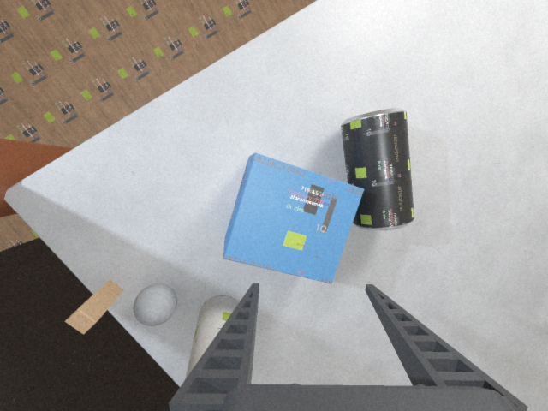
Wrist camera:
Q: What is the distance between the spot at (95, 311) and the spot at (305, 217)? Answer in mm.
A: 213
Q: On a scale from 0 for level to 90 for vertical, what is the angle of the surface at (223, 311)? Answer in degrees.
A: 90
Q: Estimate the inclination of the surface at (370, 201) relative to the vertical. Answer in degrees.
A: 41
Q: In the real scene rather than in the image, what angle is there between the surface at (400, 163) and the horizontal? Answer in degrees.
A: 10
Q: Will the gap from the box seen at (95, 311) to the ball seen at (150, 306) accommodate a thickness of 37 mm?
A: no
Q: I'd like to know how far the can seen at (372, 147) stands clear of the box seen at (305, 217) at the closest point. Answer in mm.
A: 6
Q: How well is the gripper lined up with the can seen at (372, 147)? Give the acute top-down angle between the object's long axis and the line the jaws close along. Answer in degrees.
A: 80
